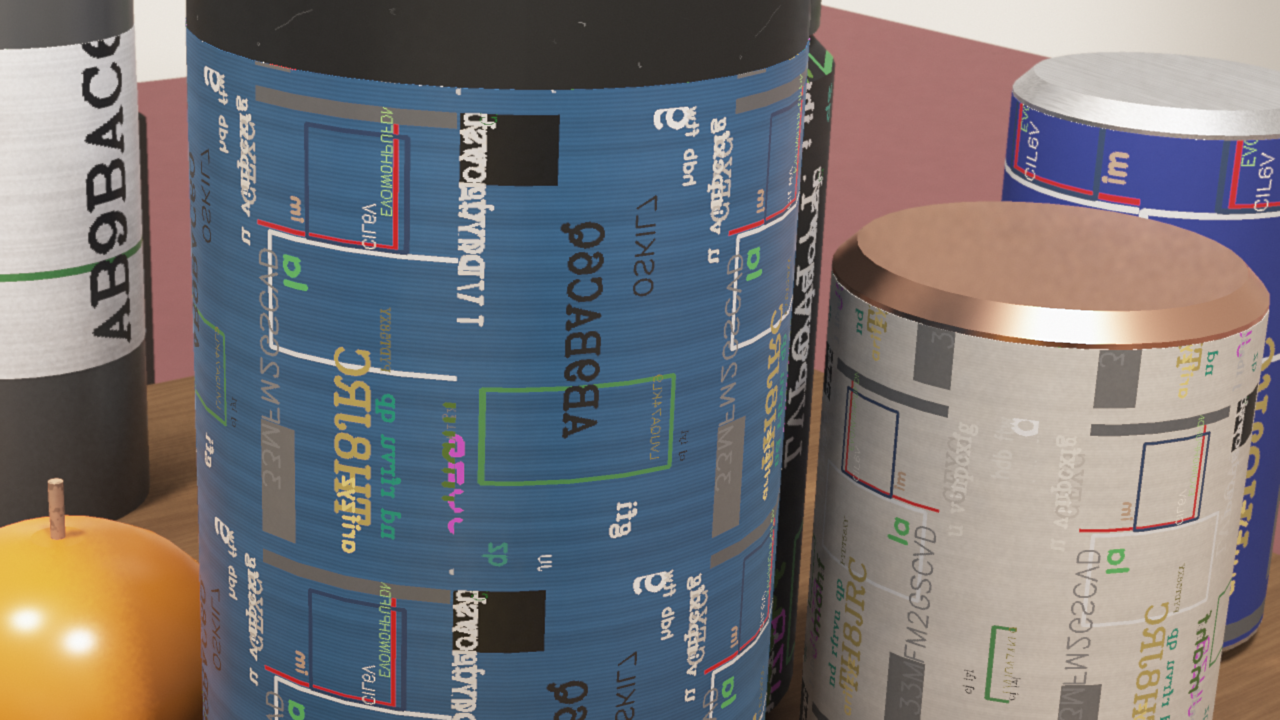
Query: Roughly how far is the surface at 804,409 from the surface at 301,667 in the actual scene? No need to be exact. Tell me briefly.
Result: They're about 15 centimetres apart.
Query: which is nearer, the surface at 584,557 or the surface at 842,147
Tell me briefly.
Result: Going with the surface at 584,557.
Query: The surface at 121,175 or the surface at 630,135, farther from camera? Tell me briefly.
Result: The surface at 121,175 is deeper.
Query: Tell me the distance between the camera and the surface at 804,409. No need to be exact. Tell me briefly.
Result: I'd estimate 43 centimetres.
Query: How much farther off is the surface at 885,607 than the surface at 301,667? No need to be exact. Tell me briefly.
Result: Estimated 7 centimetres.
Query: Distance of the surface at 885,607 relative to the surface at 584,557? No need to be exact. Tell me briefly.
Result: Just about 9 centimetres.
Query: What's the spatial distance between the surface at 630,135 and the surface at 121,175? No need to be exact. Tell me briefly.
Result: ~26 centimetres
